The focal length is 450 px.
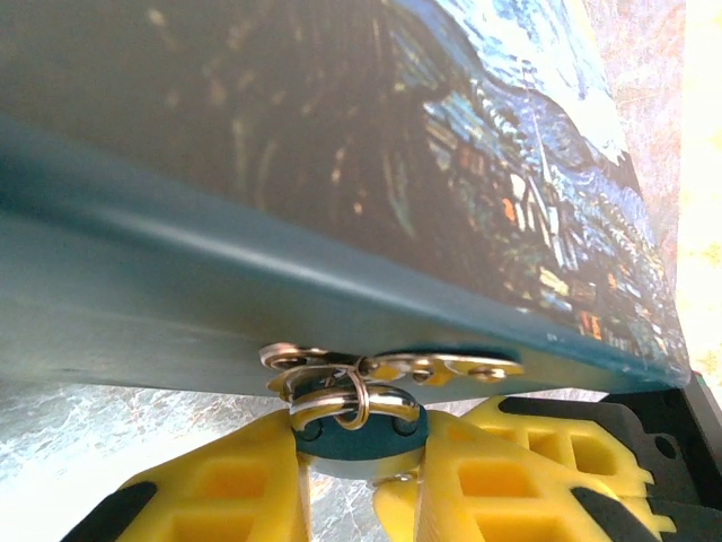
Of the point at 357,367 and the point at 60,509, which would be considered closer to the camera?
the point at 357,367

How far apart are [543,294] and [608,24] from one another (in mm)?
379

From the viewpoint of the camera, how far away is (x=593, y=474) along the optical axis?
0.114 meters

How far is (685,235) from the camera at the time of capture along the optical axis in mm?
576

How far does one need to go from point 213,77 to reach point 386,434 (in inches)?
2.53

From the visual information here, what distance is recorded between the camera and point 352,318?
0.052 metres

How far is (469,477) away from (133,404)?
98 millimetres

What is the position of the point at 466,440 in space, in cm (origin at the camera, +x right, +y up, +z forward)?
(1.9, -3.0, 7.8)

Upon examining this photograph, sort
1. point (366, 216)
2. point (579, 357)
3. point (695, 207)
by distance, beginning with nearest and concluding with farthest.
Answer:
point (366, 216) → point (579, 357) → point (695, 207)

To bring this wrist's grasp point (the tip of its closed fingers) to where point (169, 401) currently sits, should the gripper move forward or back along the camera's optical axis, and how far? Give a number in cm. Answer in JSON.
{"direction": "forward", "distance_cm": 3.8}

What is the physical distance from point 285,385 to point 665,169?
529 mm

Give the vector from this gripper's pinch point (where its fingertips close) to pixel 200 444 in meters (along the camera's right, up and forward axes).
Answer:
(-0.050, -0.019, 0.045)

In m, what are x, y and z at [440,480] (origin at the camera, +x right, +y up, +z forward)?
(0.012, -0.031, 0.065)

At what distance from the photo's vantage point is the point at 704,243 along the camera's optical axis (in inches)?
22.10

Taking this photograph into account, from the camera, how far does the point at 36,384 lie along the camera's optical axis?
0.109 m

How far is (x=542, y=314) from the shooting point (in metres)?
0.064

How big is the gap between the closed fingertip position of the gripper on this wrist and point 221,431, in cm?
6.9

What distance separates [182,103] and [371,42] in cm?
2.9

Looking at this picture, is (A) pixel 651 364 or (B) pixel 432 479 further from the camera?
(A) pixel 651 364

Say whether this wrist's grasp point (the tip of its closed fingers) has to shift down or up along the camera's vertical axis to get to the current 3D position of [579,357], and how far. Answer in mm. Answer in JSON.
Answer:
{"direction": "up", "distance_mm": 21}

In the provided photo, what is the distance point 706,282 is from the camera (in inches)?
22.17

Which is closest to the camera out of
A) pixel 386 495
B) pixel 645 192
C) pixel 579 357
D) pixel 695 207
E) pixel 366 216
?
pixel 366 216

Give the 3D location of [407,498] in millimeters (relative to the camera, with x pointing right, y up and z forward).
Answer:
(13, -54, 105)

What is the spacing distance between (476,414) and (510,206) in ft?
0.253

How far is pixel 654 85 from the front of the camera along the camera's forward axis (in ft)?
1.411

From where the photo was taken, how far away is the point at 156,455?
130 millimetres
